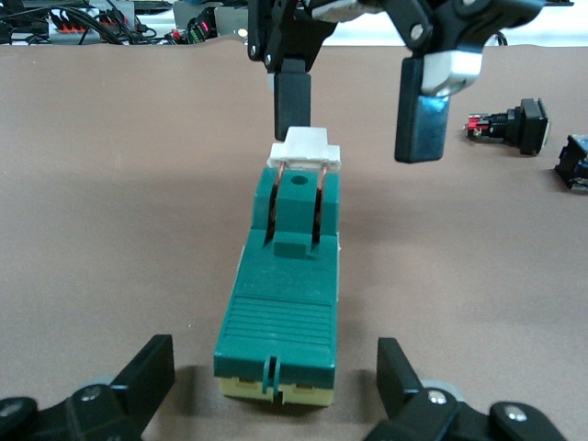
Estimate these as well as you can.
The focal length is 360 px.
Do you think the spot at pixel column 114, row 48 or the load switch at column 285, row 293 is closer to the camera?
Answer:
The load switch at column 285, row 293
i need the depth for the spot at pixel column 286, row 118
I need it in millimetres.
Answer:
~224 mm
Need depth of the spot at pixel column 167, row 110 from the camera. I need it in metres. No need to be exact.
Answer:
~0.39 m
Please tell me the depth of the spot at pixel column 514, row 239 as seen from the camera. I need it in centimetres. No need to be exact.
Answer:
~22 cm
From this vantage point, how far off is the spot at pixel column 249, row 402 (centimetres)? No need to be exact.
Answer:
~14 cm
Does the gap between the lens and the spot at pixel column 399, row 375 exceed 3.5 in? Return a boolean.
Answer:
True
